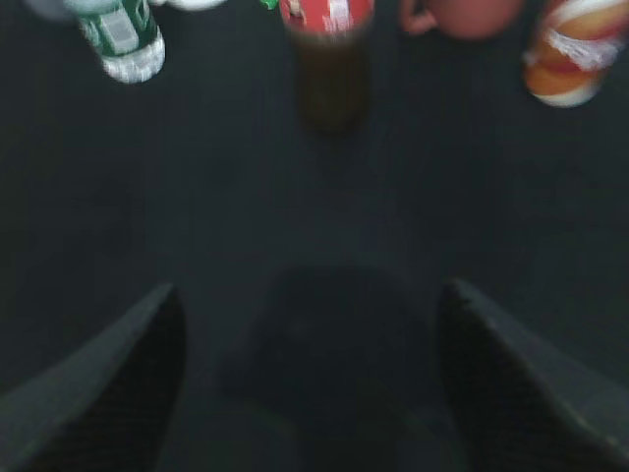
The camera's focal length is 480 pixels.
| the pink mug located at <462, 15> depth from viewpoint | 0.390 m |
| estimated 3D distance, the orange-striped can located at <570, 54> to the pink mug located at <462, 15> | 0.093 m |
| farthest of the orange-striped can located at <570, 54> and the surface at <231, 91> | the surface at <231, 91> |
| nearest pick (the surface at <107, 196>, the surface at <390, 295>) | the surface at <390, 295> |
